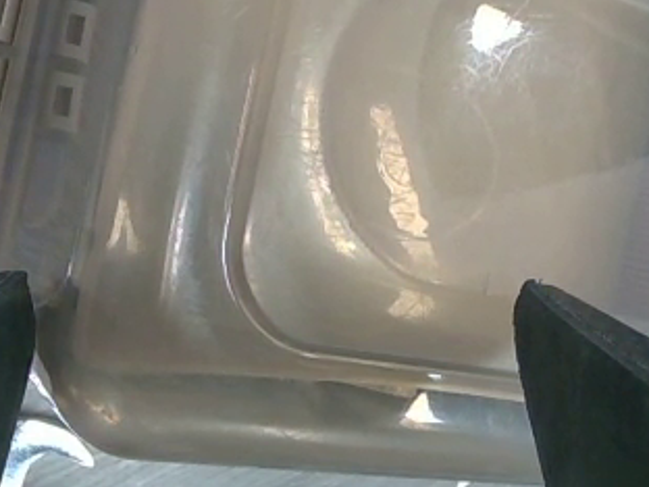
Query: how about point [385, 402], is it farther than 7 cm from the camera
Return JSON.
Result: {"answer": true}
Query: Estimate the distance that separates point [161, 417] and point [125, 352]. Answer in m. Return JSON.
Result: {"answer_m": 0.012}
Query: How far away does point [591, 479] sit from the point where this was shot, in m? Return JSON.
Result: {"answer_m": 0.117}
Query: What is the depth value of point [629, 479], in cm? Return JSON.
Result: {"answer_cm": 10.4}
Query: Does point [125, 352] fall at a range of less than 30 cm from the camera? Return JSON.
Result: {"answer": true}
